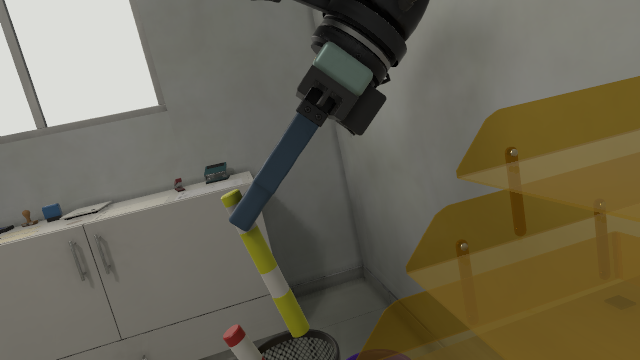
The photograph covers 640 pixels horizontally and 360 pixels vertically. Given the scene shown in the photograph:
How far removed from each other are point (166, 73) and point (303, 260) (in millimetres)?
1263

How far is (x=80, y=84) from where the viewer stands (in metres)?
1.925

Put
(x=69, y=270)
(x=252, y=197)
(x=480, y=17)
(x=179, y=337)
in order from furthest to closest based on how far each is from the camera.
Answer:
(x=179, y=337) > (x=69, y=270) > (x=480, y=17) > (x=252, y=197)

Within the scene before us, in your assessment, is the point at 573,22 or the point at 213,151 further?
the point at 213,151

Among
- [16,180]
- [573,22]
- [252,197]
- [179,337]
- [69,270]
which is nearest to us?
[252,197]

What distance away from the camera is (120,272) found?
1586mm

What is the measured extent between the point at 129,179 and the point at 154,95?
0.457 meters

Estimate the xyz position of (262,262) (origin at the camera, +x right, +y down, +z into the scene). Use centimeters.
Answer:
(-4.7, 6.7, 31.0)

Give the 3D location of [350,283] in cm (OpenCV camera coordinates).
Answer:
(18.3, 62.2, 230.0)

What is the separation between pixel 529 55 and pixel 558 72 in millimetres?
75

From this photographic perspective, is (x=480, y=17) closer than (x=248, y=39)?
Yes

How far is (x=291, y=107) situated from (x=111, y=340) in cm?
139.2

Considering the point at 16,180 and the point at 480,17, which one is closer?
the point at 480,17

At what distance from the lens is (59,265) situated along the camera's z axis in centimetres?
152.9

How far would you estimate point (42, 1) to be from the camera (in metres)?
1.842

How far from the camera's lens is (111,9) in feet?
6.279

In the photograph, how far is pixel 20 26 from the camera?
1835 mm

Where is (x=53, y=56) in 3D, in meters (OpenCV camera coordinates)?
(-1.310, -0.607, 1.883)

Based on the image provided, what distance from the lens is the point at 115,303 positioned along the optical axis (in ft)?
5.242

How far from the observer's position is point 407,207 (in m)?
1.490

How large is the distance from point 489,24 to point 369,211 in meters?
1.255

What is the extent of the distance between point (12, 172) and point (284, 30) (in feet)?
4.986

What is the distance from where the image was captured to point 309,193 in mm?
2210
